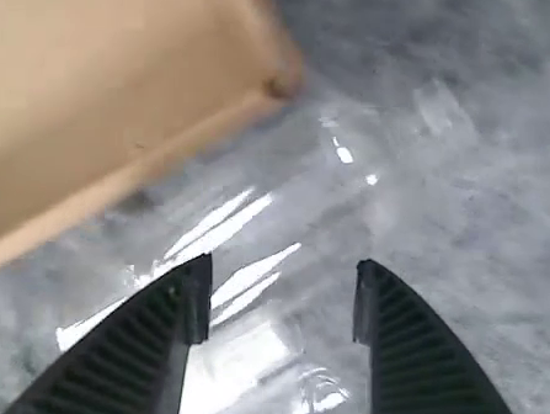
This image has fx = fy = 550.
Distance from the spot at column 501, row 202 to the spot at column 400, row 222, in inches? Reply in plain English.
The direct distance between the spot at column 400, row 222 and the spot at column 501, row 202 works out to 1.1 inches.
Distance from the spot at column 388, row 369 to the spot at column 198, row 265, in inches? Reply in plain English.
The direct distance between the spot at column 198, row 265 and the spot at column 388, row 369 works out to 1.9 inches.
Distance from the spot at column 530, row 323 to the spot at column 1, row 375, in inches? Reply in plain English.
The direct distance between the spot at column 1, row 375 and the spot at column 530, row 323 works out to 6.8 inches.
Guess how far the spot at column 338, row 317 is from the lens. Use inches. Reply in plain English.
The camera is separated from the spot at column 338, row 317 by 6.5 inches.
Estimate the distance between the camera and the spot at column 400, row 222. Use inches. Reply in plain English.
The image puts the spot at column 400, row 222 at a depth of 6.1 inches.
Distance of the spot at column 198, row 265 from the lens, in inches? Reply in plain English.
The camera sees the spot at column 198, row 265 at a depth of 5.0 inches.
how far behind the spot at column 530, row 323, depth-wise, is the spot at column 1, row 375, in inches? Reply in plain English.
From the viewpoint, the spot at column 1, row 375 is farther than the spot at column 530, row 323 by approximately 1.4 inches.
